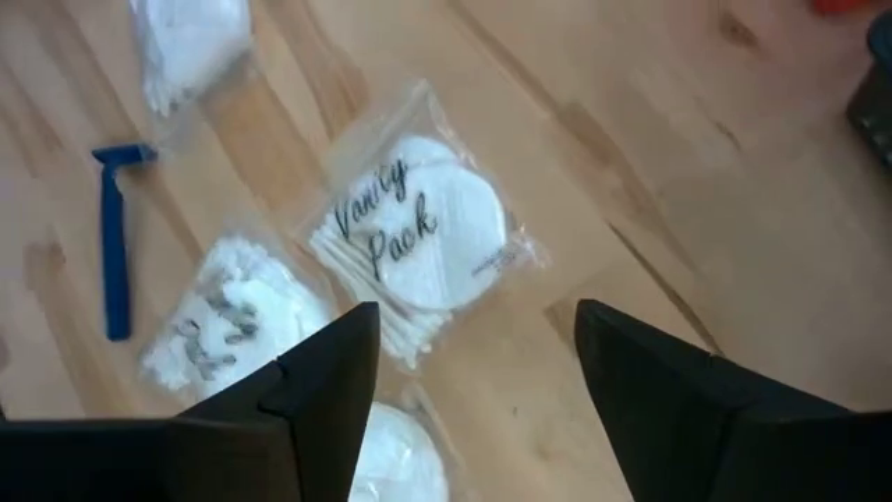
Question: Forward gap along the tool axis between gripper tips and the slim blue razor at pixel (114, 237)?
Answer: 14.9 cm.

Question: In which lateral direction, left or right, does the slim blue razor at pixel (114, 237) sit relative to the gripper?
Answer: The slim blue razor at pixel (114, 237)? left.

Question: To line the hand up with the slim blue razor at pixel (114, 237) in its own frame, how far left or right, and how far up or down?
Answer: Shift 20.0 cm left and 3.0 cm down.

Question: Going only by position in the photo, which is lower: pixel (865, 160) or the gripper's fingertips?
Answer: The gripper's fingertips are lower in the photo.

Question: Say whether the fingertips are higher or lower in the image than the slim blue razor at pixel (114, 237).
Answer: The fingertips are lower in the image.

